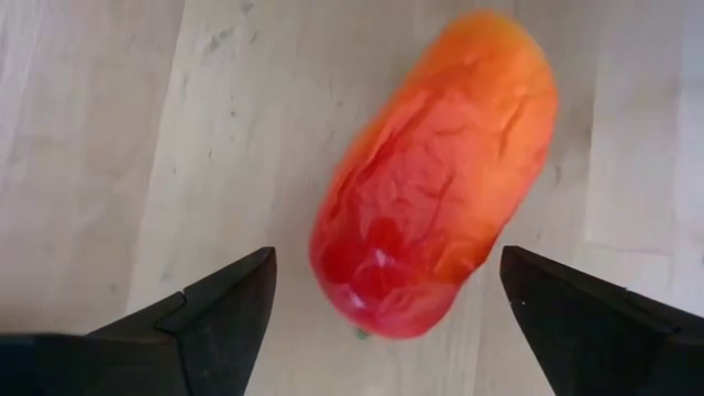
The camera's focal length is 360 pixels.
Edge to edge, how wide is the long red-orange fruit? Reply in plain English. Just about 5.1 centimetres.
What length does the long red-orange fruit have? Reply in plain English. That's around 10.2 centimetres.
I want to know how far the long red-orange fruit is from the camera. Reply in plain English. Its depth is about 10.0 centimetres.
